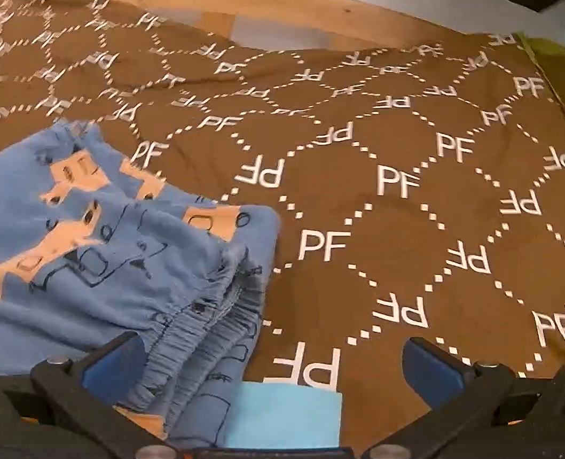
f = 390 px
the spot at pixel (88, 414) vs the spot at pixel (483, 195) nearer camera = spot at pixel (88, 414)
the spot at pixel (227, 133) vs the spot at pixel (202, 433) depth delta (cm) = 18.8
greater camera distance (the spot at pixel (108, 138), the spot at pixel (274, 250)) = spot at pixel (108, 138)
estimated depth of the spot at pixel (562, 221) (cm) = 24.6
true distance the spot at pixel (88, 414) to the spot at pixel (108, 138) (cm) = 31.1
